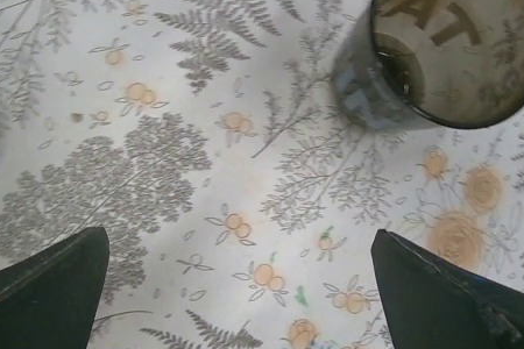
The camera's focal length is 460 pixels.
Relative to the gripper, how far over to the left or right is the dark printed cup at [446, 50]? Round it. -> right: 12 cm
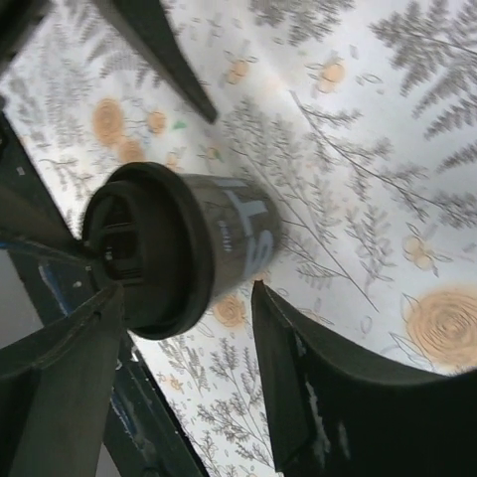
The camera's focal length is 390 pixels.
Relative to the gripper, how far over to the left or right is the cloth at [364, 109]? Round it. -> right: 10 cm
